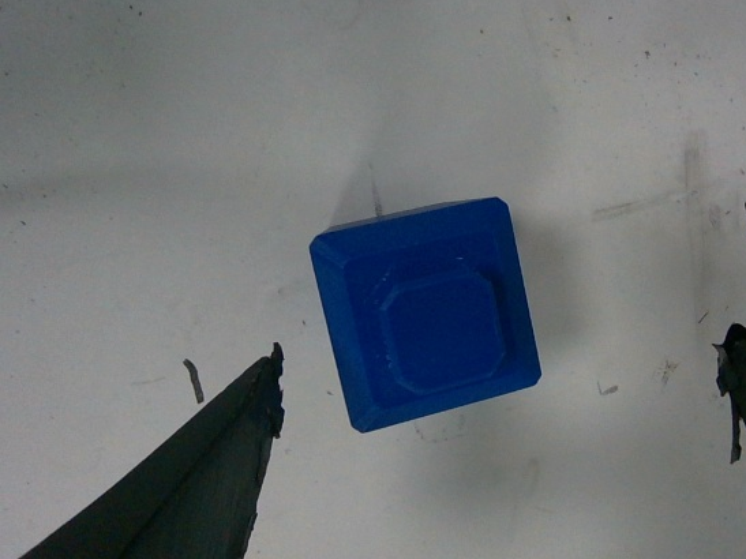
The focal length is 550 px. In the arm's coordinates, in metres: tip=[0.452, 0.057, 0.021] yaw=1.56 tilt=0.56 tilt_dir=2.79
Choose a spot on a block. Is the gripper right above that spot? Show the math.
Block: at (419, 285)
Going straight down, the gripper lands at: (470, 353)
Offset right in the picture: about -0.010 m
Offset up in the picture: about 0.013 m
Picture right, in the arm's axes = (cos(yaw), sin(yaw)) = (cos(1.56), sin(1.56)) = (0.011, 1.000)
Picture up, in the arm's axes = (-sin(yaw), cos(yaw)) = (-1.000, 0.011)
Move = offset right * picture right + offset up * picture up = -0.010 * (0.011, 1.000) + 0.013 * (-1.000, 0.011) = (-0.013, -0.010) m
New position = tip + move = (0.452, 0.057) + (-0.013, -0.010) = (0.439, 0.047) m
Distance to move = sqrt((-0.013)^2 + (-0.010)^2) = 0.016 m
Lined up (within 0.02 m)? 0.016 < 0.02, so yes
